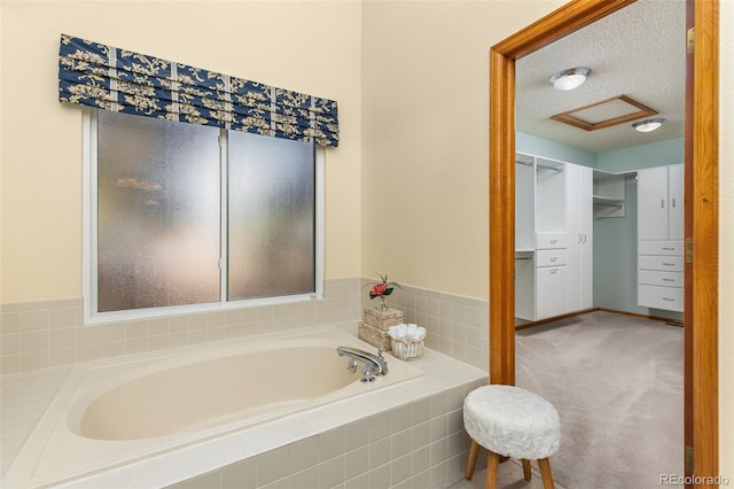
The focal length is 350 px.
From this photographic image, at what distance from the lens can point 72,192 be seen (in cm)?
183

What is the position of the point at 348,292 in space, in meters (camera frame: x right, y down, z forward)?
(-0.15, 0.37, 2.71)

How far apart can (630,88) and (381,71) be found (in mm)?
2264

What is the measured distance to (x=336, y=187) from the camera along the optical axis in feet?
8.73

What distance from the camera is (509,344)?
173cm

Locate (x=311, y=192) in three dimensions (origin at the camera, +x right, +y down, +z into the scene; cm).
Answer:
(-42, -39, 258)

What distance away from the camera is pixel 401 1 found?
7.55 ft

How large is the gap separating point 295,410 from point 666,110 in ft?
14.4

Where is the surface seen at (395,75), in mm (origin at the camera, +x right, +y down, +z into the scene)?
(193, -1165, 2381)

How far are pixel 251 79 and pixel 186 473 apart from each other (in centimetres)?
218

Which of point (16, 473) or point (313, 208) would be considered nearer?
point (16, 473)

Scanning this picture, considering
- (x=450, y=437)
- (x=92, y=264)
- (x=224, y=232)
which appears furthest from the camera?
(x=224, y=232)

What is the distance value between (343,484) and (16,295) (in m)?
1.84

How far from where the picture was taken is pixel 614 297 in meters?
4.87

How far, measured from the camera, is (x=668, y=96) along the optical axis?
10.4 feet

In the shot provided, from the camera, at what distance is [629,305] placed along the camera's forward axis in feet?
15.4

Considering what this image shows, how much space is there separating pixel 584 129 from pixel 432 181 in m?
3.12

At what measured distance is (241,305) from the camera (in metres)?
2.32

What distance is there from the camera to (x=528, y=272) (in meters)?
3.74

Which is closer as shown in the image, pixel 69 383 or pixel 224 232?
pixel 69 383

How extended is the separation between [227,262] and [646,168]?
17.1 ft

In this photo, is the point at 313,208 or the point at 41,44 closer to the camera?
the point at 41,44

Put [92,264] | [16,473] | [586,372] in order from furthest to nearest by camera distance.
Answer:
[586,372]
[92,264]
[16,473]
